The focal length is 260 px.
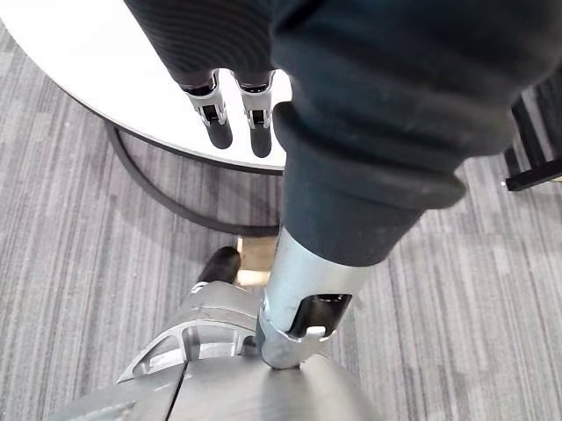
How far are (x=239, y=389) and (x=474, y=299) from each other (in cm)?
72.8

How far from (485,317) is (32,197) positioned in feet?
3.565

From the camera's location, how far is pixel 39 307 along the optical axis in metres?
0.522

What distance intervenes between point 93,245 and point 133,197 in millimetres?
129

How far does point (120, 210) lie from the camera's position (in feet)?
1.959

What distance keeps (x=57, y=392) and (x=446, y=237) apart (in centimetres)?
91.3

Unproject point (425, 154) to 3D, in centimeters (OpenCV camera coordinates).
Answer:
(3.1, -1.4, 6.0)

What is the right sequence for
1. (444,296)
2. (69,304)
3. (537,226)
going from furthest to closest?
(537,226), (444,296), (69,304)

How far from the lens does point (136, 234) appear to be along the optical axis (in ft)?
1.928

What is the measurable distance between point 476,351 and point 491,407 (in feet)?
0.392

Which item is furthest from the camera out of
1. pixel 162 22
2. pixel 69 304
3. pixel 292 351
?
pixel 69 304

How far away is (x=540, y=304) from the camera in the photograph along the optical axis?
0.691 meters

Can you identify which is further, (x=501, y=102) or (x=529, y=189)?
(x=529, y=189)

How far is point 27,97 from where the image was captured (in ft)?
2.088

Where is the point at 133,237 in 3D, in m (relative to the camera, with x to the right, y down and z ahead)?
(-0.341, 0.041, 0.586)

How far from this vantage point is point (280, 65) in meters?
0.062

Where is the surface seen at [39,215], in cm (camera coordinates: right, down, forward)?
(-53.8, -0.7, 57.1)

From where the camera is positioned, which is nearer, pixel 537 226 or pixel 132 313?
pixel 132 313

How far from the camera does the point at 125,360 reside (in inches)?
20.38

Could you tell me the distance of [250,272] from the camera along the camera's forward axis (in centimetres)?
59.7

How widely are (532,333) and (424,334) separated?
0.304m

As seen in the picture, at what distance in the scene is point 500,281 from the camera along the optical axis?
27.06 inches

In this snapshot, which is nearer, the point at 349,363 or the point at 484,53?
the point at 484,53
